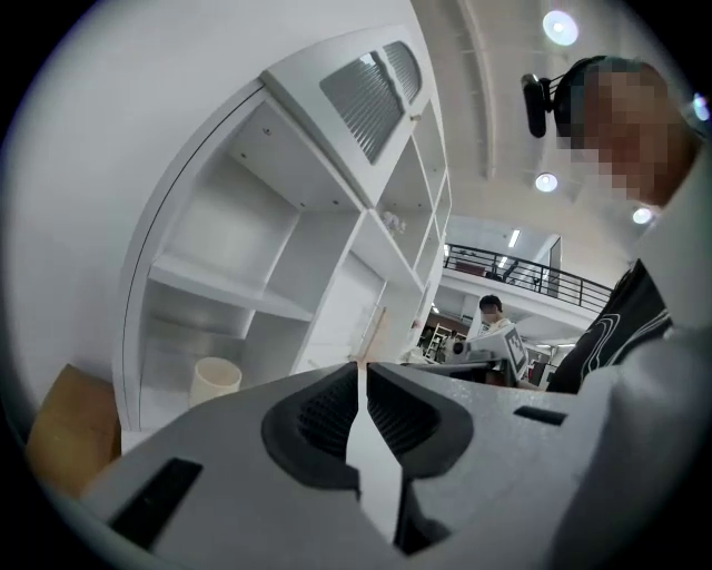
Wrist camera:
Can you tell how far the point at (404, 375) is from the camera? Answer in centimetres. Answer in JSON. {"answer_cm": 8.3}
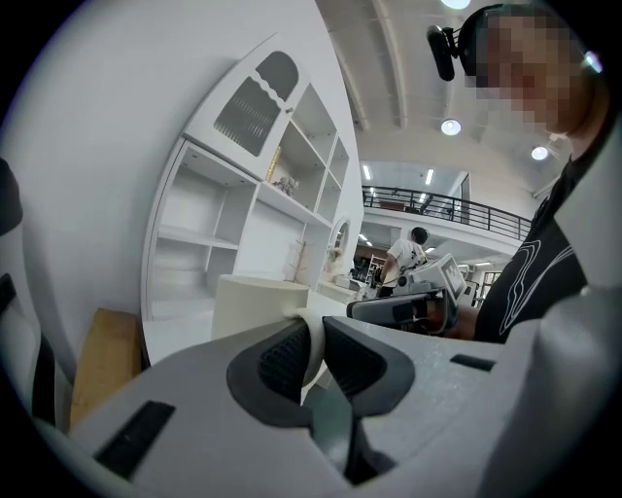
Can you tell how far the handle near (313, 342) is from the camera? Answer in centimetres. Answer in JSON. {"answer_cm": 9.4}
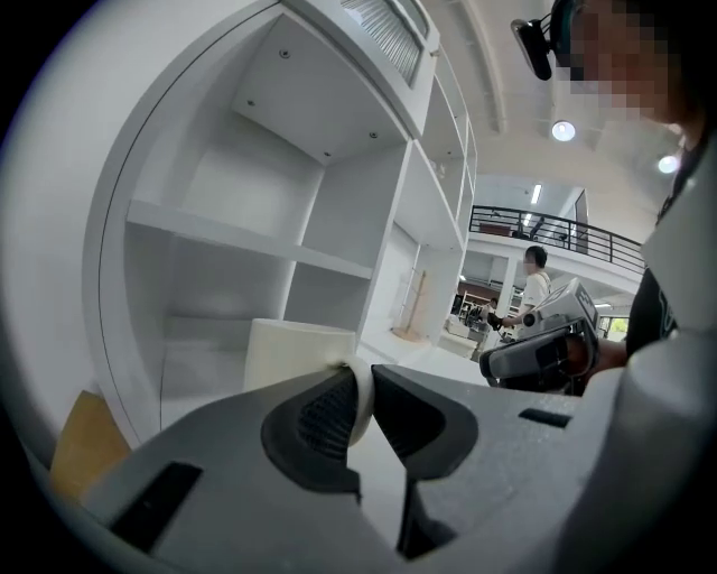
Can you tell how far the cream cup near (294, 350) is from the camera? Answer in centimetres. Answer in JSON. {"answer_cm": 9.8}
